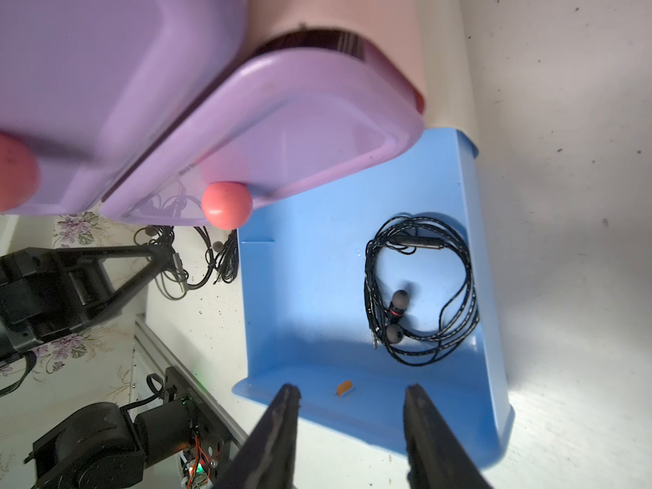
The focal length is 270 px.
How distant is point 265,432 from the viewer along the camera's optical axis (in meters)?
0.07

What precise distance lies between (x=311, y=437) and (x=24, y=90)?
0.28 m

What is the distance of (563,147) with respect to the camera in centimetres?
13.5

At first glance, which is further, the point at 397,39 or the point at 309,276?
the point at 309,276

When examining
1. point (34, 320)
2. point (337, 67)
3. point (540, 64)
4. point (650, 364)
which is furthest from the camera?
point (34, 320)

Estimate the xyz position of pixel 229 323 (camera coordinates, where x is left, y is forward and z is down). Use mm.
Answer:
(123, 364, 95)

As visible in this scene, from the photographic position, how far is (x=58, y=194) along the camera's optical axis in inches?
5.05

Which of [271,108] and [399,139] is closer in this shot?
[271,108]

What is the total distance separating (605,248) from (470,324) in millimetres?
75

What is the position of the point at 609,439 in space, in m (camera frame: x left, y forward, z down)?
(-0.137, 0.122, 0.087)

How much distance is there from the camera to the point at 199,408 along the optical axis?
393mm

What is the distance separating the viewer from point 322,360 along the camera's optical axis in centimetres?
24.2

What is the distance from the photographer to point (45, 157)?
94mm

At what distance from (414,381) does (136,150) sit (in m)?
0.19

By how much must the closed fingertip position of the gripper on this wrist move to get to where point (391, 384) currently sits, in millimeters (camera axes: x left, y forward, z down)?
(-39, 93, 41)

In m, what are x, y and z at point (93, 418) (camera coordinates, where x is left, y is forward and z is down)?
(0.271, 0.341, 0.190)

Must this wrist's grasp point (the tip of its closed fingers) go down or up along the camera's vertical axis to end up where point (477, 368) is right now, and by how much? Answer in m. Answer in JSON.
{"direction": "down", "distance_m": 0.019}

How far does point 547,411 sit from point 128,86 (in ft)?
0.70

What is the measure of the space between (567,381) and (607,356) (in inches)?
0.86

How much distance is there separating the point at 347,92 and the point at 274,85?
0.02 metres

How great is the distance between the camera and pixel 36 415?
0.54 meters

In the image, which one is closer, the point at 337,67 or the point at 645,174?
the point at 337,67

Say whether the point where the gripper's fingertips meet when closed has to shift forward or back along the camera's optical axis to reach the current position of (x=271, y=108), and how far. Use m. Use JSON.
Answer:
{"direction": "back", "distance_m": 0.023}

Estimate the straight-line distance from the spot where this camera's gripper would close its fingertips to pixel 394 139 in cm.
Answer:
8.5

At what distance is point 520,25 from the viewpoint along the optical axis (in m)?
0.15

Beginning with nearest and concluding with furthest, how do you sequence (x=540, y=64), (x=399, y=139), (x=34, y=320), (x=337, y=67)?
(x=337, y=67), (x=399, y=139), (x=540, y=64), (x=34, y=320)

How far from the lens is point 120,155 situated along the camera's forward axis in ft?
0.31
